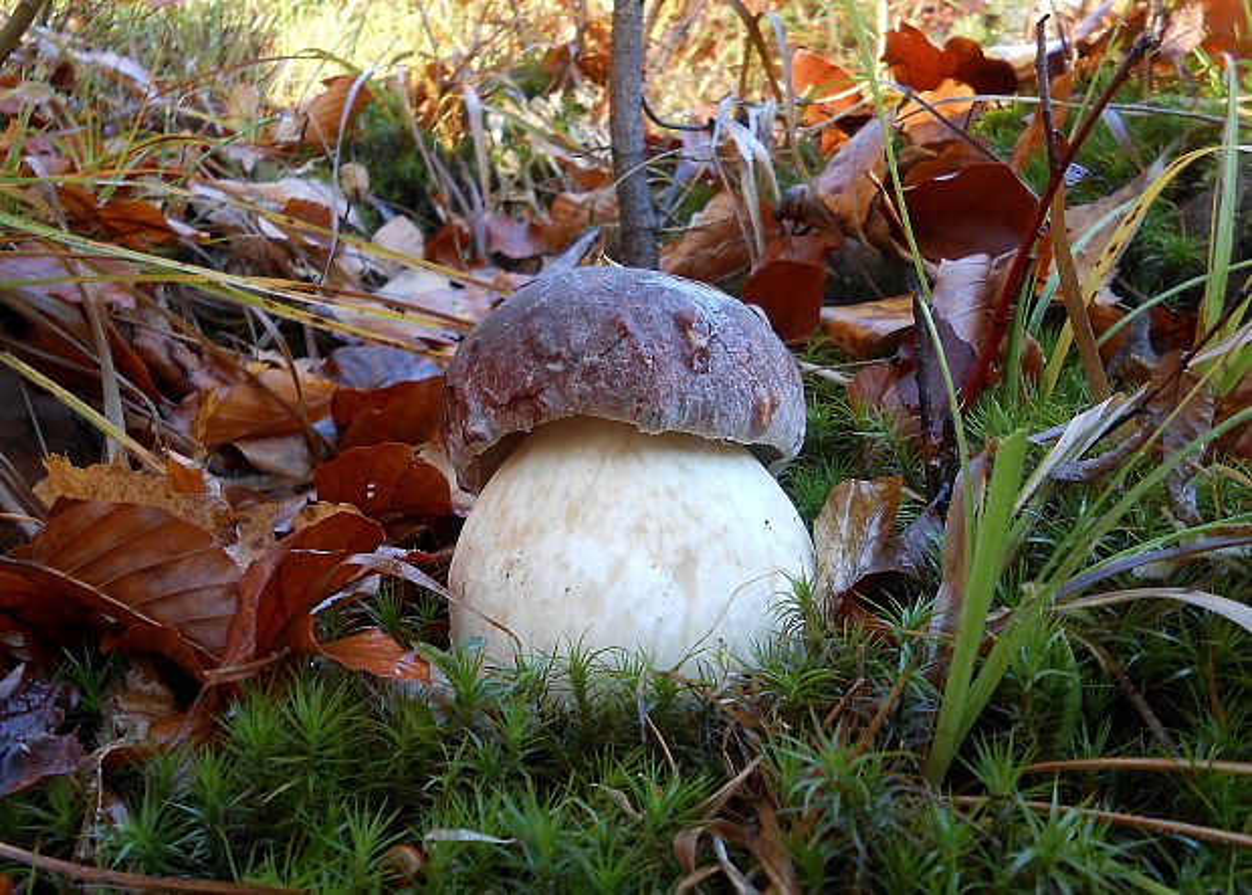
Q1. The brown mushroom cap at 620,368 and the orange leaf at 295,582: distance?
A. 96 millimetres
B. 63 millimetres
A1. A.

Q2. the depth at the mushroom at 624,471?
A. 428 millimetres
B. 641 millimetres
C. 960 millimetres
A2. A.

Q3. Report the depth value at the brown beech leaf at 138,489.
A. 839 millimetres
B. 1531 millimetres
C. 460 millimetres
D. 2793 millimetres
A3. C.

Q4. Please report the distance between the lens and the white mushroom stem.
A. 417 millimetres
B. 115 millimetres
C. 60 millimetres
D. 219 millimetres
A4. A.

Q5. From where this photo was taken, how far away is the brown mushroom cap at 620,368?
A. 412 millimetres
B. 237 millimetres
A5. A.

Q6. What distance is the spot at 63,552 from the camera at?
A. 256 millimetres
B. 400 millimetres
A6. B.

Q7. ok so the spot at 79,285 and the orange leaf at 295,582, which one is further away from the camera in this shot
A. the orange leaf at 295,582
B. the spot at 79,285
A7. B.

